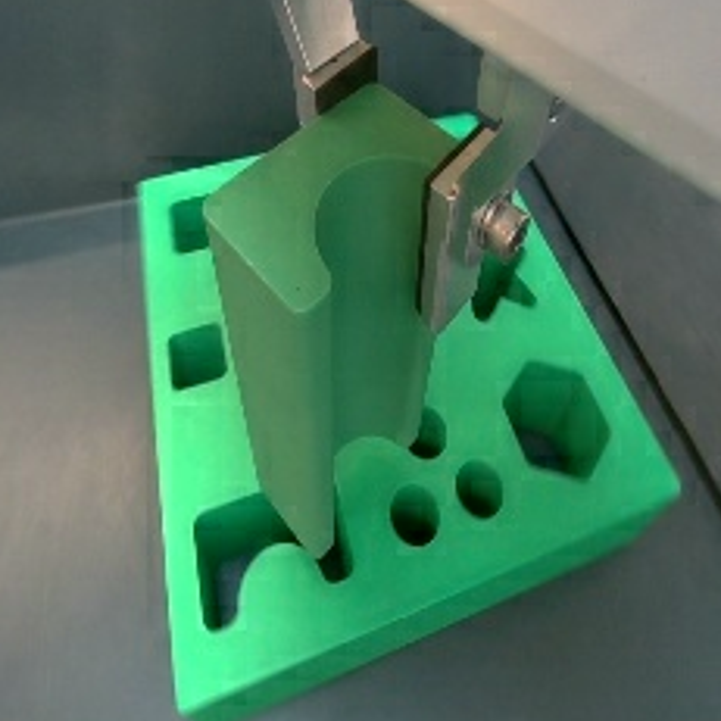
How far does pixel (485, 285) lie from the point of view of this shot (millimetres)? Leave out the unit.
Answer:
307
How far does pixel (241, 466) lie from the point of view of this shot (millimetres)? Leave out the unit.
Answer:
219
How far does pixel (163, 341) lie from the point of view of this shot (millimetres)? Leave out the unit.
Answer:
245
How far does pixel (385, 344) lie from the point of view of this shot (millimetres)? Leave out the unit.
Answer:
159
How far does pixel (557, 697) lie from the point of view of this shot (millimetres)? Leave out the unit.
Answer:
228
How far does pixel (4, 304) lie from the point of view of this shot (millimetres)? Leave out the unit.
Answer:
312
